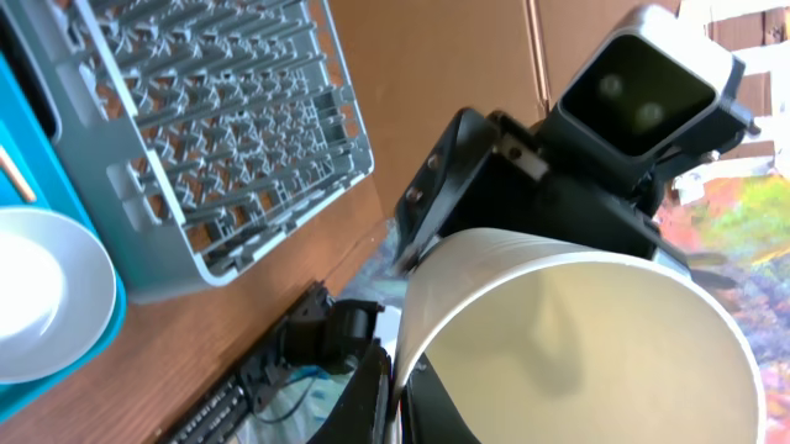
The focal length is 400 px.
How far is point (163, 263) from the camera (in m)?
0.36
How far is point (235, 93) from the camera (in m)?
0.54
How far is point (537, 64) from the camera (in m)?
0.85
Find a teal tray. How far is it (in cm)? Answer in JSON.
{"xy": [22, 139], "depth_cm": 32.5}
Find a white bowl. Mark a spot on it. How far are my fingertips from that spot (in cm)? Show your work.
Where the fingertips would meet: at (391, 365), depth ≈ 9.5 cm
White bowl: at (56, 265), depth ≈ 32.2 cm
Forward = object depth - fingertip depth = 32.2 - 9.5 = 22.7 cm
Right of the fingertips ≈ -27.5 cm
Down from the fingertips ≈ 0.1 cm
Distance = sqrt(forward^2 + right^2 + down^2) = sqrt(22.7^2 + (-27.5)^2 + 0.1^2) = 35.7 cm
